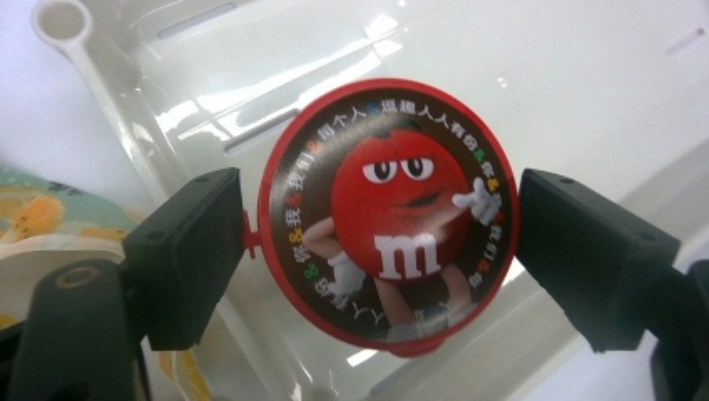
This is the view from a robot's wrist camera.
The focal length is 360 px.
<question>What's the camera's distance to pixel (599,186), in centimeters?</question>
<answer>18.8</answer>
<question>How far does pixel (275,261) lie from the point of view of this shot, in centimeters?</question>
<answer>7.4</answer>
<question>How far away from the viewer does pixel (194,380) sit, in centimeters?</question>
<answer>13.7</answer>
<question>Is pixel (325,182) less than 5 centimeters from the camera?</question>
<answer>No</answer>
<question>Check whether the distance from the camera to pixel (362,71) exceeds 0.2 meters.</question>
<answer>No</answer>
